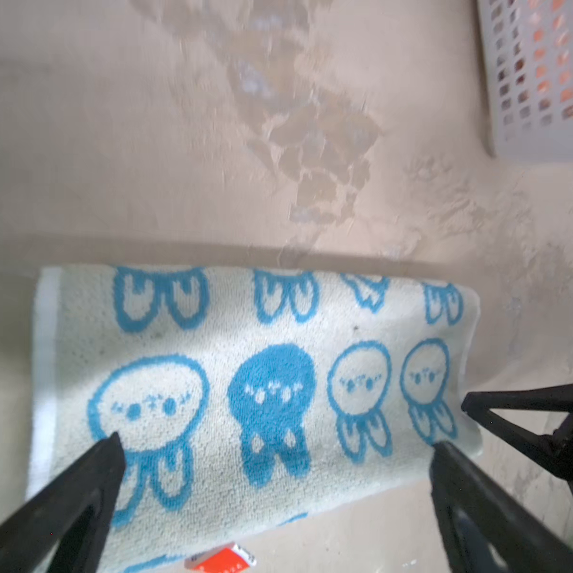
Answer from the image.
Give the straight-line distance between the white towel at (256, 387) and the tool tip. Around 0.073 m to the white towel at (256, 387).
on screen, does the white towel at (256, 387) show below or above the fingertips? In the picture, the white towel at (256, 387) is above the fingertips.
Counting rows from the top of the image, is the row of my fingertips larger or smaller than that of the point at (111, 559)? The row number is smaller for the fingertips.
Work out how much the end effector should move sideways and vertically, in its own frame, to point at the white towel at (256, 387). Move 0.009 m left and 0.035 m down.
